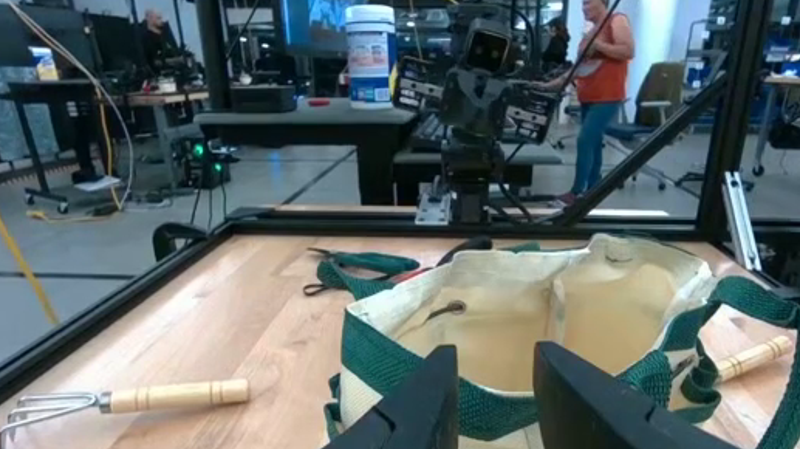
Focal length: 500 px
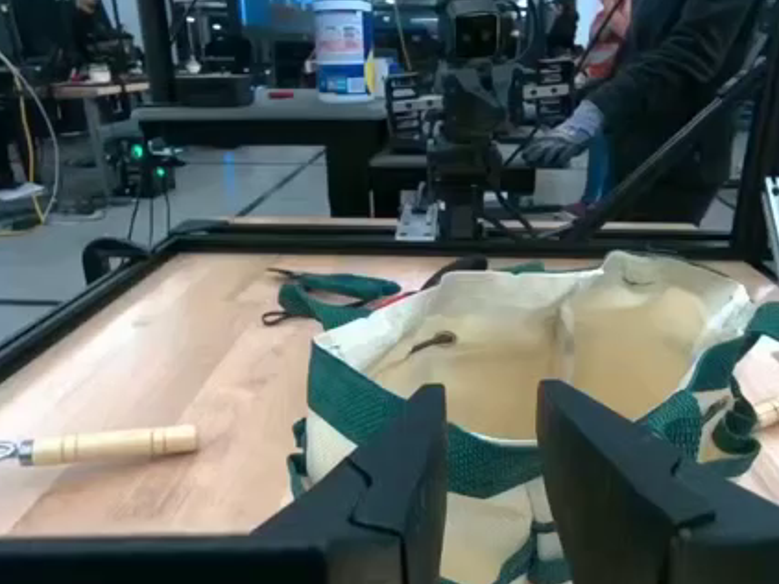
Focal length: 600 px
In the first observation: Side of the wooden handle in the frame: left.
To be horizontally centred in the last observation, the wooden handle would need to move right.
